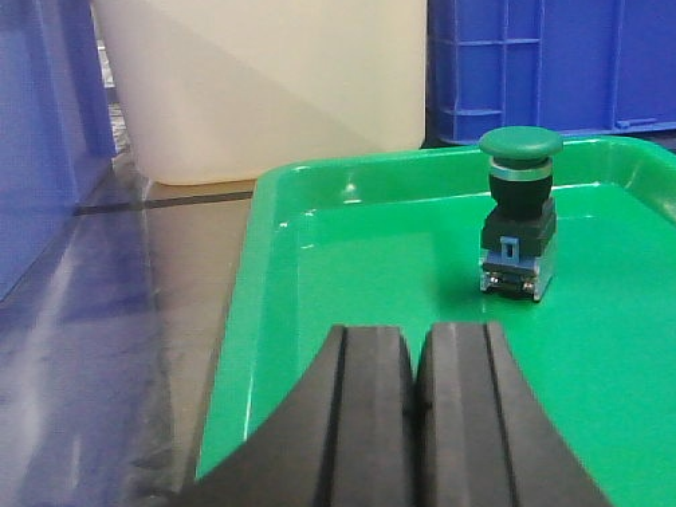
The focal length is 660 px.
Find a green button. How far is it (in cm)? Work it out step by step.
Location: (517, 142)
Edge pixels: (479, 143), (562, 143)
Span in pixels = 562 - 479 = 83 px
Actual span ≈ 3.6 cm
Distance from the camera = focal length × actual span / span in pixels = 660 × 3.6 / 83 = 28.6 cm
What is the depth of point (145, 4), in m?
0.428
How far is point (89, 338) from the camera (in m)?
0.298
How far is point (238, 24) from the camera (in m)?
0.440
